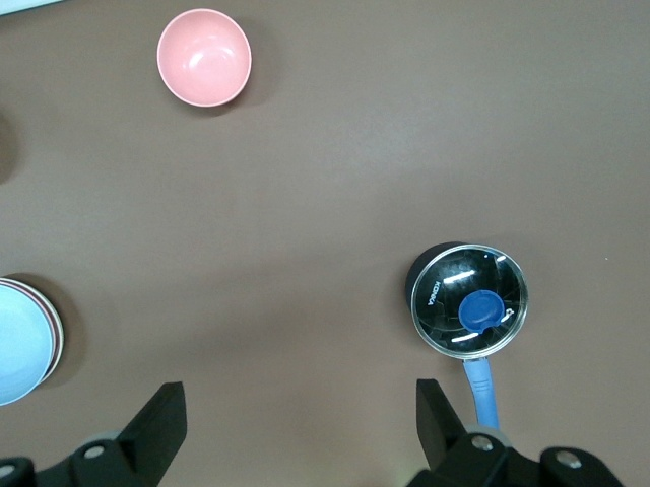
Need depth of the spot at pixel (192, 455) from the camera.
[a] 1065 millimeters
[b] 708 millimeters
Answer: b
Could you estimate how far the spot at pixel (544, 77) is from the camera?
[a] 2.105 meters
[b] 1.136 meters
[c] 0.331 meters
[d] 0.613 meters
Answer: d
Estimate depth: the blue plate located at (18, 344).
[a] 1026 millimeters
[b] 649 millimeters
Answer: b
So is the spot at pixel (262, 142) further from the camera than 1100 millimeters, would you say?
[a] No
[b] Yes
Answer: a
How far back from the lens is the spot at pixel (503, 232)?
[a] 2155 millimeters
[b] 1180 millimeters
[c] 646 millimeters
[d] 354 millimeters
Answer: c
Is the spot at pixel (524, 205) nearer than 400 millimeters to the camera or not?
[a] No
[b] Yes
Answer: a
